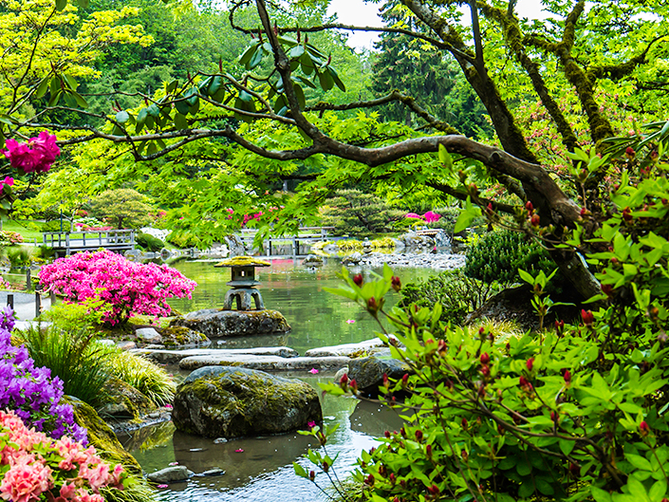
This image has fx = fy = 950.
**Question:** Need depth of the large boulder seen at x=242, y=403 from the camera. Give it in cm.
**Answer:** 442.3 centimetres

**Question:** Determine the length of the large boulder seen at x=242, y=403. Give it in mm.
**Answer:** 713 millimetres

